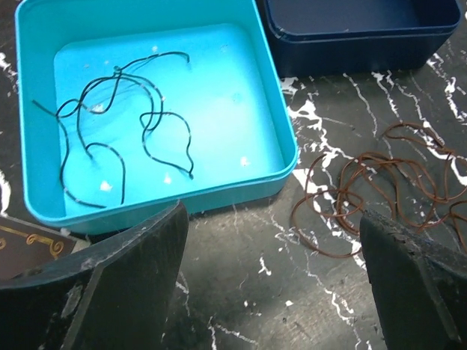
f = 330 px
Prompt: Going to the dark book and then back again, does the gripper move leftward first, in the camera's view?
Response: yes

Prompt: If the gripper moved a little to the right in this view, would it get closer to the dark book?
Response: no

